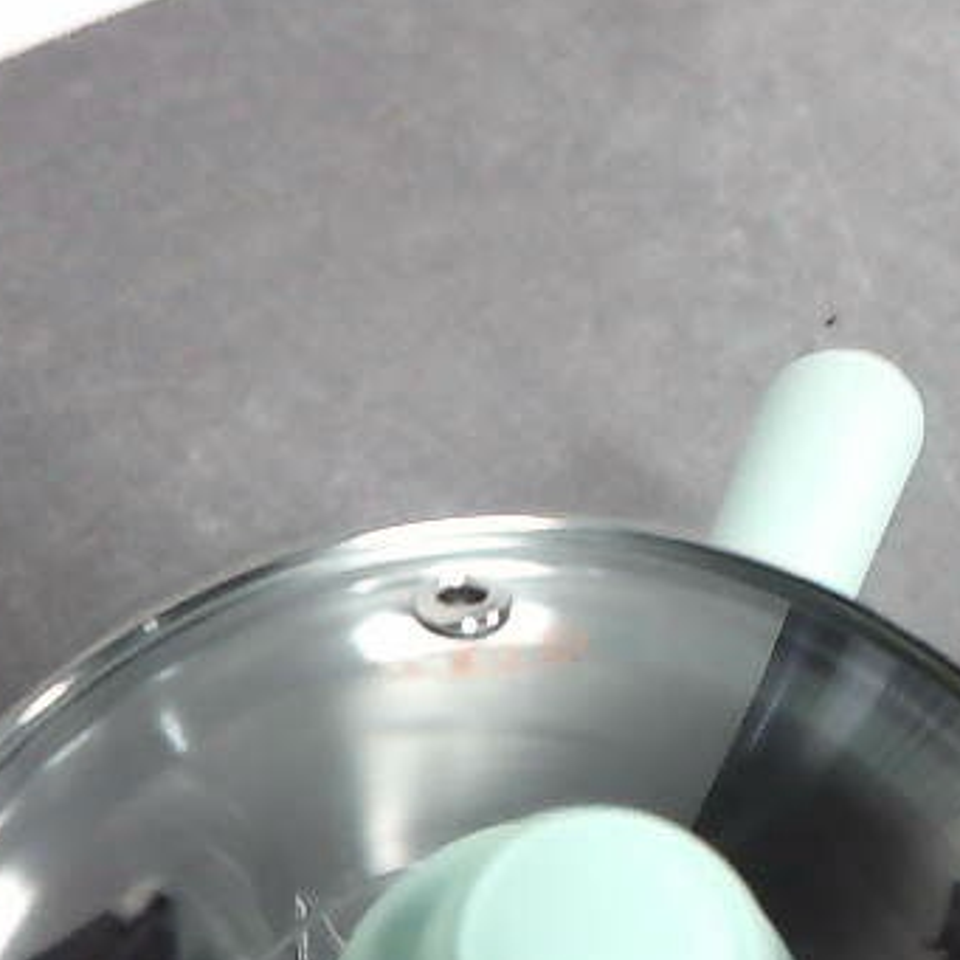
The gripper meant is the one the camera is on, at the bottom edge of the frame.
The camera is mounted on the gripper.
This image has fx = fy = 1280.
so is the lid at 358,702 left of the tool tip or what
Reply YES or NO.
YES
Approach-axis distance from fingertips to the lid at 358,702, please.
About 55mm
